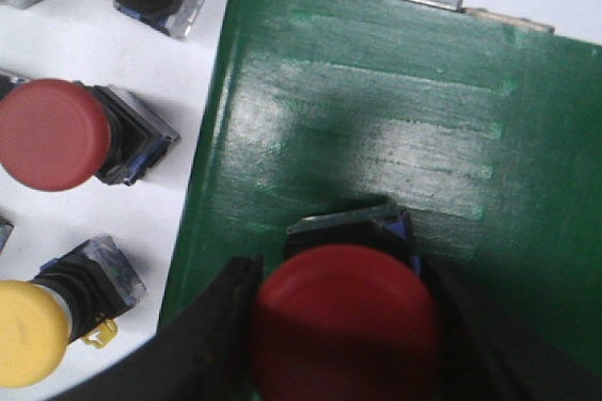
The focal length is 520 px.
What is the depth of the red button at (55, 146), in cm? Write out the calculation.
Actual size ≈ 3.7 cm
Endpoints: (55, 80), (55, 190)
Size in pixels = 190 - 80 = 110 px
Distance from the camera = focal length × actual size / size in pixels = 520 × 3.7 / 110 = 17.5 cm
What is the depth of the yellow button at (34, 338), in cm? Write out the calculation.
Actual size ≈ 3.4 cm
Endpoints: (34, 286), (34, 382)
Size in pixels = 382 - 286 = 96 px
Distance from the camera = focal length × actual size / size in pixels = 520 × 3.4 / 96 = 18.4 cm
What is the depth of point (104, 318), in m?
0.224
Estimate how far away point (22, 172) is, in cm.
17.8
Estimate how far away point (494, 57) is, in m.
0.180
